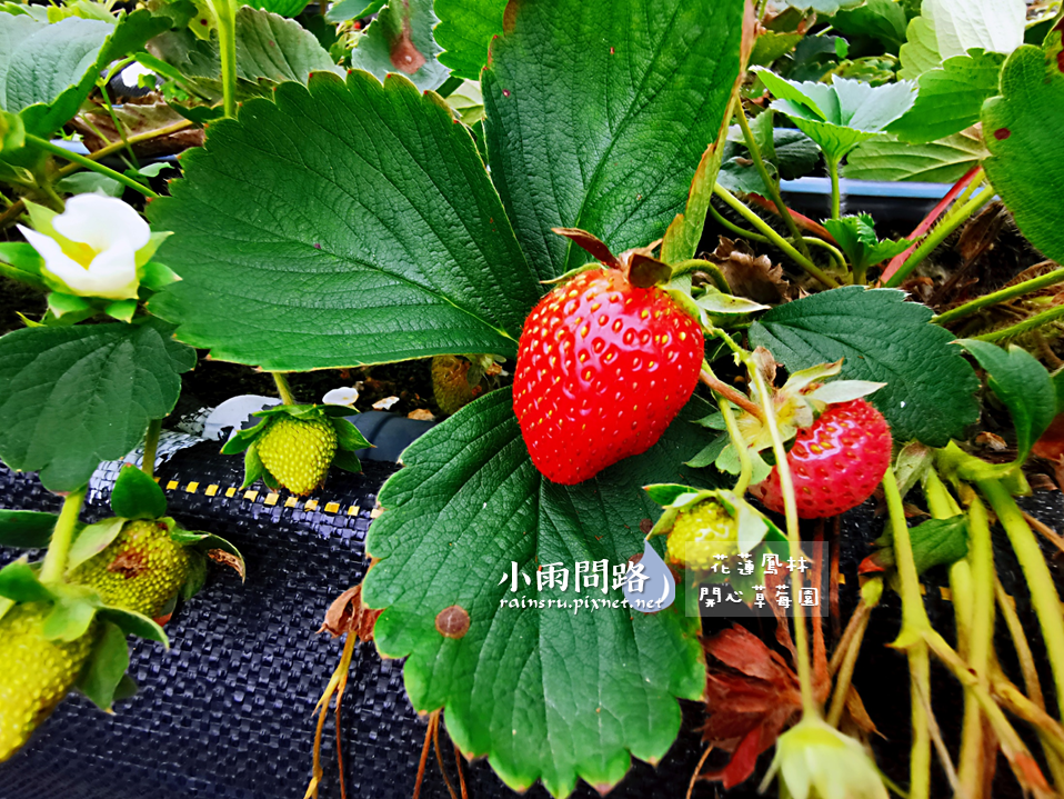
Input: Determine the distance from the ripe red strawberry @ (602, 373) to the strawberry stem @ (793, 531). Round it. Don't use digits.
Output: Four centimetres
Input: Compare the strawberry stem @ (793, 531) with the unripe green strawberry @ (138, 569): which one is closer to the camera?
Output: The strawberry stem
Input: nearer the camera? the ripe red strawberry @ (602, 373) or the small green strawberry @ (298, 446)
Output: The ripe red strawberry
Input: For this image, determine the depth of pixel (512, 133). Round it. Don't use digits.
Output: Fourteen centimetres
